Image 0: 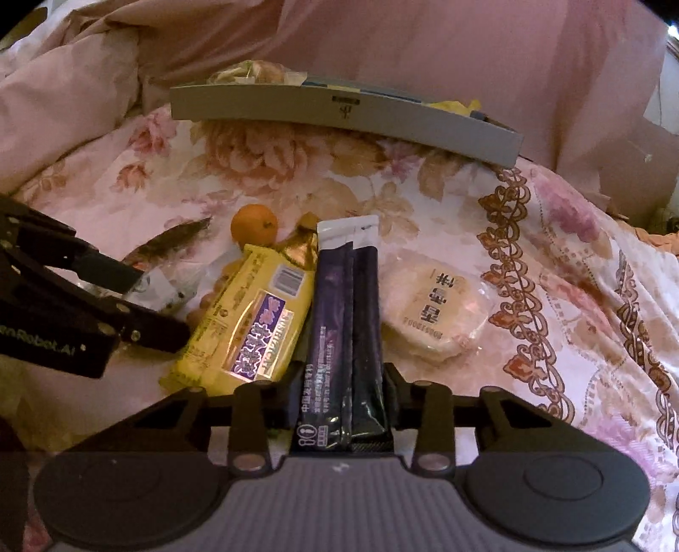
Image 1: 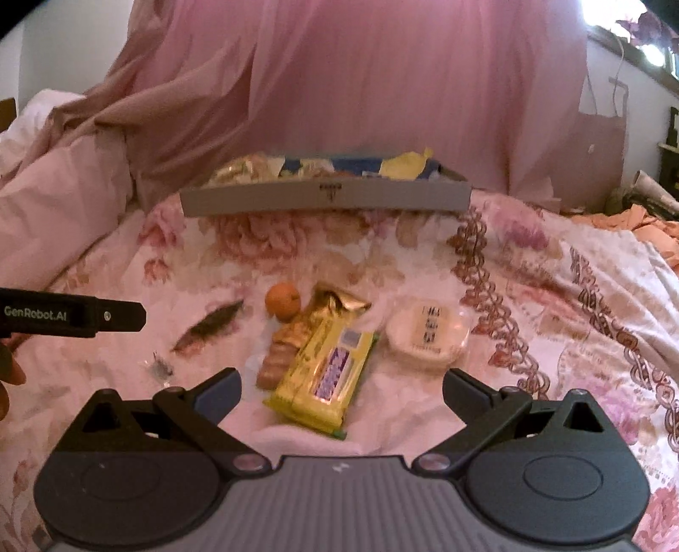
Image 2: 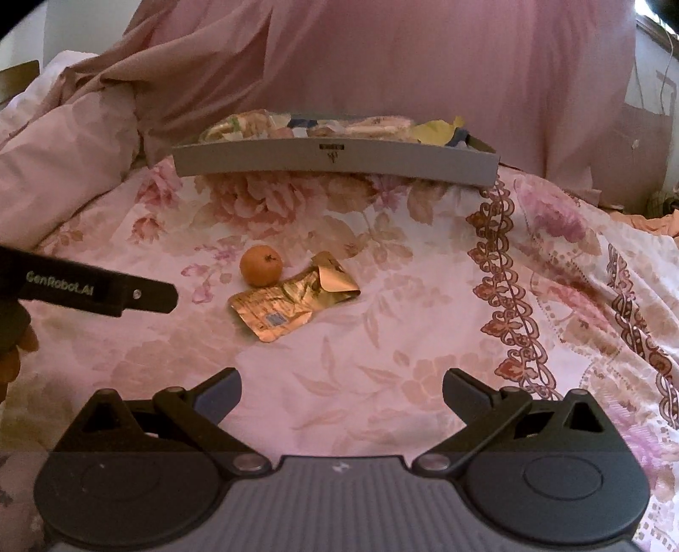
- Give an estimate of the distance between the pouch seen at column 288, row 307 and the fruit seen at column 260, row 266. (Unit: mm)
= 45
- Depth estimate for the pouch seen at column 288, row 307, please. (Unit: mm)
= 232
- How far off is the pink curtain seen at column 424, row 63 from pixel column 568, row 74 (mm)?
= 309
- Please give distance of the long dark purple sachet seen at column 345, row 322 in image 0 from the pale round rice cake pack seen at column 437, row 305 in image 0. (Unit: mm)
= 66
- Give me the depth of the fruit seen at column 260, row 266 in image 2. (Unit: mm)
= 248
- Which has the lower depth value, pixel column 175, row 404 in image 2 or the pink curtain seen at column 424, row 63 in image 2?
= pixel column 175, row 404 in image 2
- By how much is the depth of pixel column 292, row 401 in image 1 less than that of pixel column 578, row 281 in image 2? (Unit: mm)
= 59
